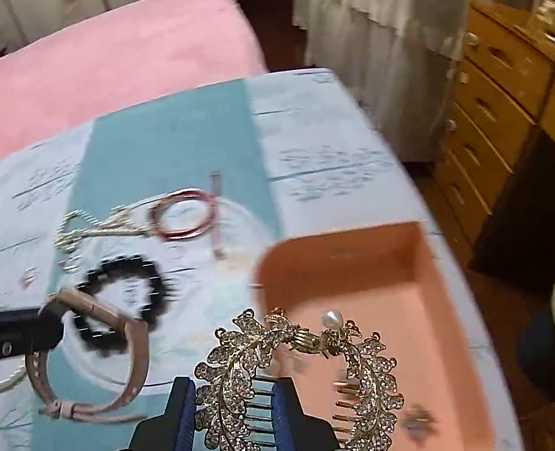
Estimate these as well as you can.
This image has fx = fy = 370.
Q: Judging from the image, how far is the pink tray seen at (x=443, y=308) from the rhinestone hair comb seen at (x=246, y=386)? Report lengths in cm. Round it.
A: approximately 18 cm
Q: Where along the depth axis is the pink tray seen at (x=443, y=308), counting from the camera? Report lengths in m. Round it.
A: approximately 0.23 m
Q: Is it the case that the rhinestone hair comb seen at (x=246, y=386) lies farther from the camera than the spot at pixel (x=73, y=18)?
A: nope
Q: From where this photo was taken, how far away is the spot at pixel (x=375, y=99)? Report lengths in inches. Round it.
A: approximately 50 in
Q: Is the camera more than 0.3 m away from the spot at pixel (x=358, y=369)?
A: nope
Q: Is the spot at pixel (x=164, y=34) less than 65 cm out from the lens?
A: nope
